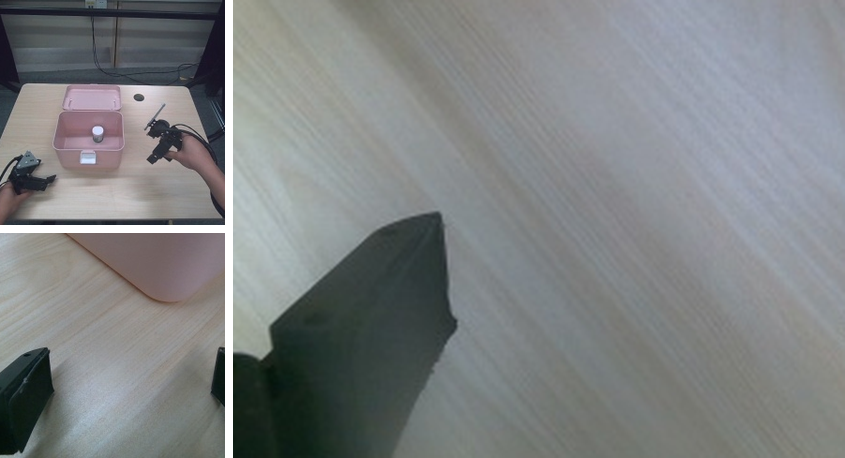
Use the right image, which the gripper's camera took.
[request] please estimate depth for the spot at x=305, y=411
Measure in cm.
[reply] 7.1 cm
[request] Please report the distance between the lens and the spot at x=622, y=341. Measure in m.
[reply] 0.208 m
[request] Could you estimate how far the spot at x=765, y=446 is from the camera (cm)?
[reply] 20.6 cm
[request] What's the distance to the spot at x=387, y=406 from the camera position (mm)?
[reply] 78 mm
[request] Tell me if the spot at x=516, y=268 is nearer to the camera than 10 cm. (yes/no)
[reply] No
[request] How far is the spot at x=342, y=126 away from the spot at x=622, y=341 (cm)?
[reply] 13.1 cm
